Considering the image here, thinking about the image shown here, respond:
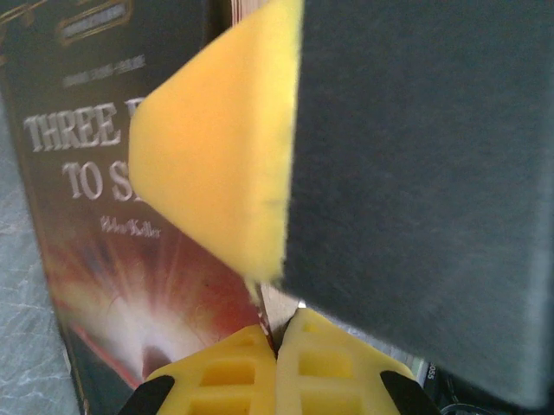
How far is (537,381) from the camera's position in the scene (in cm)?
3.7

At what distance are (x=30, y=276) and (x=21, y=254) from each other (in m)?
0.01

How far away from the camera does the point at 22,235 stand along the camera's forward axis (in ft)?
0.62

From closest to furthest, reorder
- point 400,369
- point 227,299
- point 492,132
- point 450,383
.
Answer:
point 492,132, point 400,369, point 227,299, point 450,383

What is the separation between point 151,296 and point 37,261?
11.7cm

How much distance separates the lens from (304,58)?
0.04 m

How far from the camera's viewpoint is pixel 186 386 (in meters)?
0.06

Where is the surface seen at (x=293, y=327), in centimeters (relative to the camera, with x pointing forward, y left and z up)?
(8.2, -0.5, -2.9)

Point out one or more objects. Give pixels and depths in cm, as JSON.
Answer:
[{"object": "yellow-and-grey foam block", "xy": [216, 156], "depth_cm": 4.5}]

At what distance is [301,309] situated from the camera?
84mm

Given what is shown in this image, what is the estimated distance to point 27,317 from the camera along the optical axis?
184mm

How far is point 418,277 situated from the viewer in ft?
0.12

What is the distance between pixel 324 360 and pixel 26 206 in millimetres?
197

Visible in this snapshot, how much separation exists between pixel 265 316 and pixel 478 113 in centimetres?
5.8

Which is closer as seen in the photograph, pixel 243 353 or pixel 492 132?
pixel 492 132

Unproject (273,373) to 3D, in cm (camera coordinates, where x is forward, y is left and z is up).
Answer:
(6.4, 0.0, -3.1)

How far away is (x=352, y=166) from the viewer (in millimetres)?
39
